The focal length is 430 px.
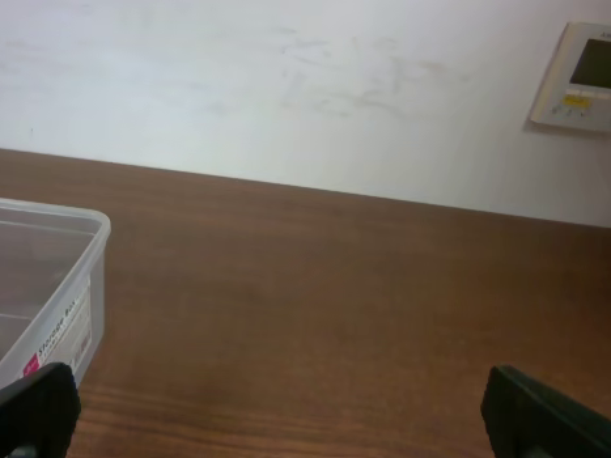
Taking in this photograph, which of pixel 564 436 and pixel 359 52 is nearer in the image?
pixel 564 436

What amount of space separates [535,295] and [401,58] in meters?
0.328

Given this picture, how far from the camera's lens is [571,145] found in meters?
0.622

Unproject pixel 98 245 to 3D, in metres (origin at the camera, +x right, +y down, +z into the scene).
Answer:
(-0.129, 0.010, 0.256)

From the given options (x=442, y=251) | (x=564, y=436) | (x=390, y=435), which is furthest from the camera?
(x=442, y=251)

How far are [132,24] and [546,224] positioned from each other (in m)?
0.649

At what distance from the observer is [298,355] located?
0.340 metres

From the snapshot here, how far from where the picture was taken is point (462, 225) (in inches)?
24.00

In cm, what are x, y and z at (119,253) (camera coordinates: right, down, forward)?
(-18.9, 2.5, 41.9)

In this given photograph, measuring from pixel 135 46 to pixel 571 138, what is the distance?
606mm

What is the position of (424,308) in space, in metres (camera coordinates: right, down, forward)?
(0.115, 0.077, 0.424)

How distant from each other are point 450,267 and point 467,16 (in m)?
0.310

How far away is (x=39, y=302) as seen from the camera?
0.315 m

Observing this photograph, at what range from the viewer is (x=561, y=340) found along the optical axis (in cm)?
41.6

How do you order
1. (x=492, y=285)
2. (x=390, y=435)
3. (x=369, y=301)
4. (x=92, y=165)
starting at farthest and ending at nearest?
(x=92, y=165) > (x=492, y=285) > (x=369, y=301) > (x=390, y=435)

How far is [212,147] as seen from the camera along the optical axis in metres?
0.599

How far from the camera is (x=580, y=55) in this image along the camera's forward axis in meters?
0.559

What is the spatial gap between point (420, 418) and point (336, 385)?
6.2 centimetres

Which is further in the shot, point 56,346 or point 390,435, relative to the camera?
point 390,435

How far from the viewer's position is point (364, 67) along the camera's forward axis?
55.8 cm

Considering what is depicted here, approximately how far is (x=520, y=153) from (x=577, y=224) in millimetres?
165

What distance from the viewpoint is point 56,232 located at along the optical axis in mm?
281
